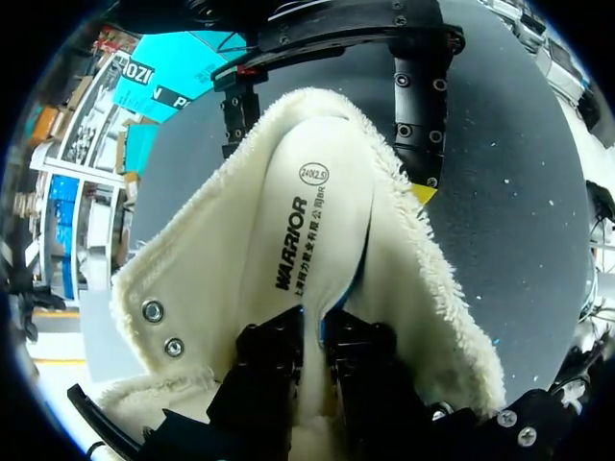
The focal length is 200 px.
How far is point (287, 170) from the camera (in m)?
0.094
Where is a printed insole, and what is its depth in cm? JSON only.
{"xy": [314, 206], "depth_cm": 9.2}
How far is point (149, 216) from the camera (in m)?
0.260
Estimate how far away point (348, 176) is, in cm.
8.9
